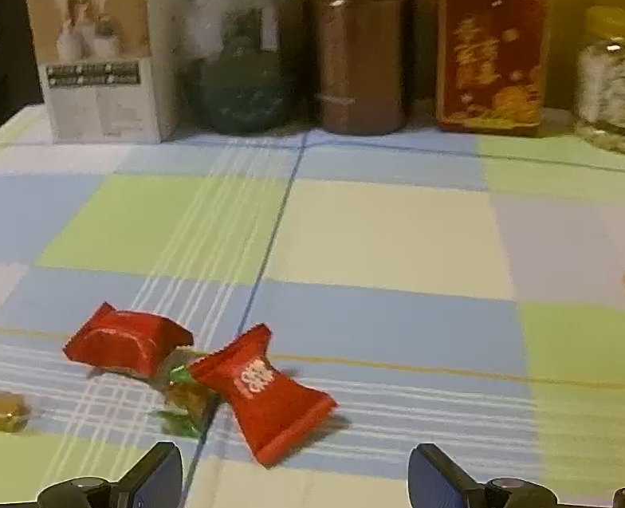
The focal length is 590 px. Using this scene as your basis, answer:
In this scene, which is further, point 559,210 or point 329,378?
point 559,210

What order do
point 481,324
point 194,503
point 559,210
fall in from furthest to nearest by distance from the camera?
point 559,210 > point 481,324 > point 194,503

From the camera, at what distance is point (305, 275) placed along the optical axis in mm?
403

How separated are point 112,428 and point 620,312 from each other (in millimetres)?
322

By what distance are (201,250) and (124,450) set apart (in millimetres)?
184

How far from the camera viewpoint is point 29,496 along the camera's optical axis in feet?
0.840

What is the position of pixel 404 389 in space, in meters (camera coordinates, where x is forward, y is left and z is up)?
(0.314, -0.050, -0.072)

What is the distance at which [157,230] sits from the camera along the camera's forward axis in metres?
0.458

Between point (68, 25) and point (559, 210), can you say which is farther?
point (68, 25)

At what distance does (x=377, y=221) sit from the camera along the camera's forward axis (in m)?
0.457

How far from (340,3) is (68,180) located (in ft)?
0.999

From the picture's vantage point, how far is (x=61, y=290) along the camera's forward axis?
0.396 metres

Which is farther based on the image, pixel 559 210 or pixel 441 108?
pixel 441 108

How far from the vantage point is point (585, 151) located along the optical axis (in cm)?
55.7

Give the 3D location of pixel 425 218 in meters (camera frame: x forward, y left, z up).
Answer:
(0.460, -0.087, 0.029)

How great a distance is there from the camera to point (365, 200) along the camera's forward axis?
0.483 metres

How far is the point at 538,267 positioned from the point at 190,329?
241 mm

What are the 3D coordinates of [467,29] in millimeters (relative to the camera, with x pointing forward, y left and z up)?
(524, -146, 214)

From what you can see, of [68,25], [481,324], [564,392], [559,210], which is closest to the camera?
[564,392]

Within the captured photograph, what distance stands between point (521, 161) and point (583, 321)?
9.03 inches

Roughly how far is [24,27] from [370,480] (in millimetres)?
823

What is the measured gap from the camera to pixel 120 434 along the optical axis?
293mm

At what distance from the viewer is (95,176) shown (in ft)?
1.764
